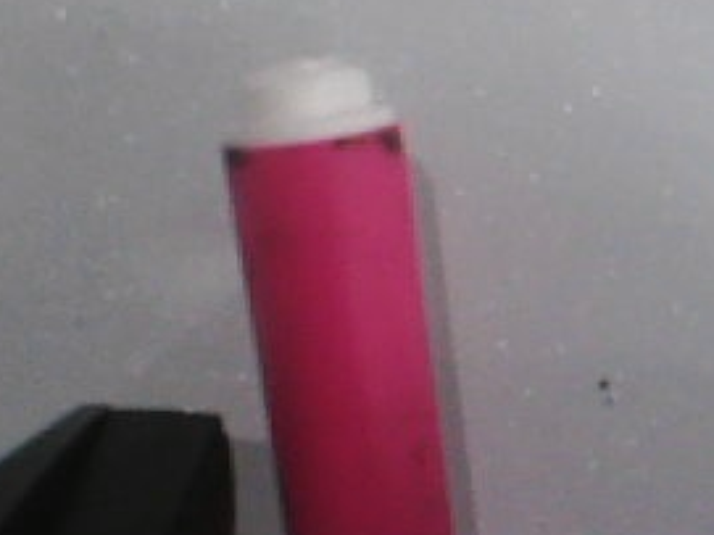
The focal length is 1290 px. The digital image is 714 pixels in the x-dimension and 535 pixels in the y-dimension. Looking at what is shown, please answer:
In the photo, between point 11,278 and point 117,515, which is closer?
point 117,515

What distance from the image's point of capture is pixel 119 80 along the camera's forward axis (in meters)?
0.12

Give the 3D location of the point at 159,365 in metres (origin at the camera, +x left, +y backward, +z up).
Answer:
(0.019, -0.128, -0.009)

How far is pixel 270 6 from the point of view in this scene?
0.397 ft

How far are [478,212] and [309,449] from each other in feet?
0.09

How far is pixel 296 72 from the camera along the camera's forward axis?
0.12 metres

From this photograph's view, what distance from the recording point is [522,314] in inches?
4.86

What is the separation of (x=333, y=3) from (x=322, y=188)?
0.02 meters

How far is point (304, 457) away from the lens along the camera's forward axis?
0.12 metres

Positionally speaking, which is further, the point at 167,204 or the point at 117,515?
the point at 167,204

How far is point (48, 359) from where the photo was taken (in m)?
0.13

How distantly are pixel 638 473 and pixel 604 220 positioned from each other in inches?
1.00

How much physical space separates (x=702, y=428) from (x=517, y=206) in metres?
0.03

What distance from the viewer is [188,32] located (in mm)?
122

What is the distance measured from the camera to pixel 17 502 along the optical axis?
0.310 ft

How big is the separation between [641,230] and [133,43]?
0.166 feet

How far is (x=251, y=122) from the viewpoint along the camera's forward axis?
11.4 cm

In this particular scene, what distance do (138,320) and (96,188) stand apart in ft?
0.04

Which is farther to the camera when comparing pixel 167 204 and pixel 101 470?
pixel 167 204

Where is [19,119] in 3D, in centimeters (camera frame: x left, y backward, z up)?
(3.1, -12.5, 1.4)

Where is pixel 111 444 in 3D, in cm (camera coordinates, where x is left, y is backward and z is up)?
(1.9, -10.8, -1.4)
